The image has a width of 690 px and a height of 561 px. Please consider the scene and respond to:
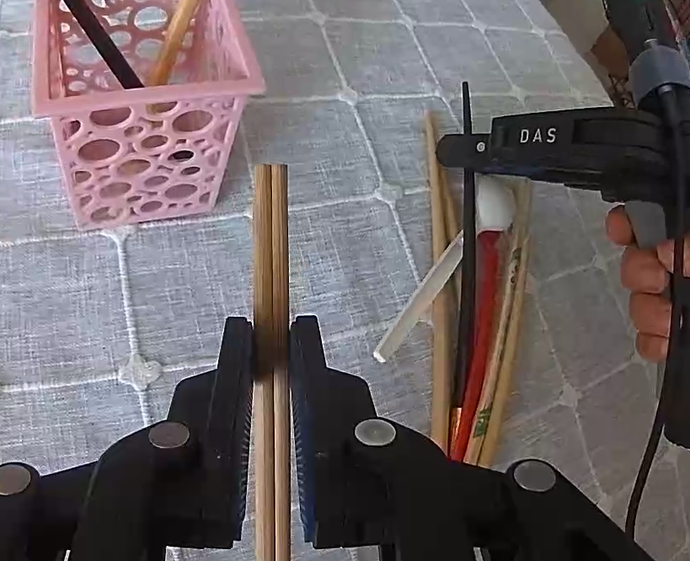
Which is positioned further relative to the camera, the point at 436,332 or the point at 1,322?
the point at 436,332

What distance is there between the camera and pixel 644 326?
0.199 m

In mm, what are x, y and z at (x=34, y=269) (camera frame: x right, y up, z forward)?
(-140, 1, 206)

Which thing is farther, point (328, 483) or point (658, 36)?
point (658, 36)

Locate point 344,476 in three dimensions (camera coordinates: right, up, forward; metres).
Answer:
(0.001, -0.029, 0.074)

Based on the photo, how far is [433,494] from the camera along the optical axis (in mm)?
68

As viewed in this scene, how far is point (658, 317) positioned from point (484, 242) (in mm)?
115

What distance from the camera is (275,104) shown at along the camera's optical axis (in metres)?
0.287

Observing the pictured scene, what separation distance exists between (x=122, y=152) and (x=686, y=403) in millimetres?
238

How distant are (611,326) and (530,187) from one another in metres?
0.107

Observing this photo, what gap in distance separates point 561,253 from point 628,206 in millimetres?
122

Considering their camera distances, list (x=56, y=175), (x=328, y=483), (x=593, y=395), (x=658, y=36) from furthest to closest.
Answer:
1. (x=593, y=395)
2. (x=56, y=175)
3. (x=658, y=36)
4. (x=328, y=483)

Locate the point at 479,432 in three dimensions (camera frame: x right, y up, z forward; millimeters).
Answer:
(65, -73, 233)

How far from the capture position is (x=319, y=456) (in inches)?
2.98

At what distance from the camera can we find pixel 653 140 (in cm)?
16.4

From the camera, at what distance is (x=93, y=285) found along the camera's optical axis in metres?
0.215

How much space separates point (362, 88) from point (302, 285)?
0.470ft

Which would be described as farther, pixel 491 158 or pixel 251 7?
pixel 251 7

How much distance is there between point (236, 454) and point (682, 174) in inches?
6.89

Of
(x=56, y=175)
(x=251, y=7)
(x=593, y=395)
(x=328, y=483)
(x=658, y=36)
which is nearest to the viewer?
(x=328, y=483)

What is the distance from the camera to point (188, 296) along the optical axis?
0.751 ft

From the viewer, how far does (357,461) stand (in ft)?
0.247

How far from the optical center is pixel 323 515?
67 millimetres
